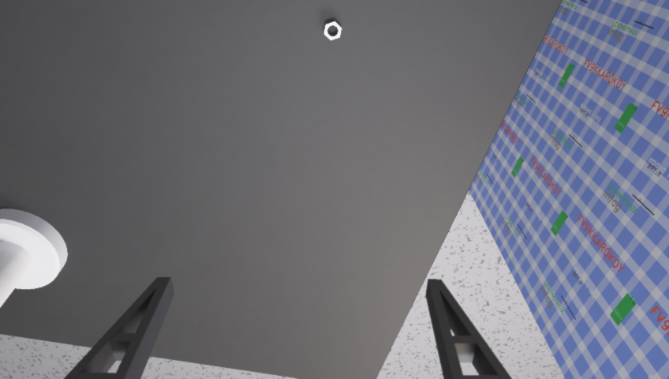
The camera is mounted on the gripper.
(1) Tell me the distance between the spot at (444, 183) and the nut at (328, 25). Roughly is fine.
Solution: approx. 189 millimeters
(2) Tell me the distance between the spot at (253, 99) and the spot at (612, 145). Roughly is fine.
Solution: approx. 630 millimeters
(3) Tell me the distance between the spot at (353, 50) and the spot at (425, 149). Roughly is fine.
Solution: approx. 115 millimeters
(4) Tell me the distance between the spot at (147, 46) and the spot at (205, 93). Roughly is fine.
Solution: approx. 58 millimeters
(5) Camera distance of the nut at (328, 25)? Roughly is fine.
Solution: approx. 375 millimeters
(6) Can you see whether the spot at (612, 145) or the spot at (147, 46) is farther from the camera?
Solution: the spot at (612, 145)
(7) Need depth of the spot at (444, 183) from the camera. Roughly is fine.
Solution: approx. 463 millimeters
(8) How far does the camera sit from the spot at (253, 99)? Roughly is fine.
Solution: approx. 413 millimeters
